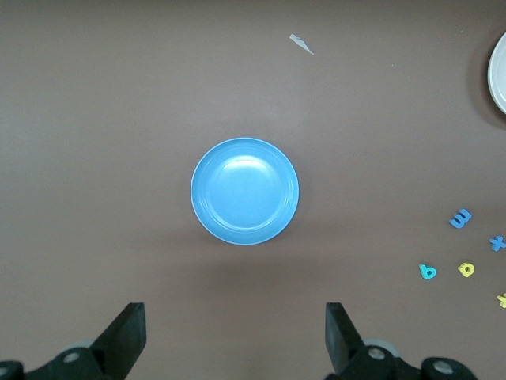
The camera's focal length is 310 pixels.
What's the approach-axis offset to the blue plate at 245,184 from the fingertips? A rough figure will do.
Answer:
42 centimeters
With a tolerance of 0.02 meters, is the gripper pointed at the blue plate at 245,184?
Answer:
no
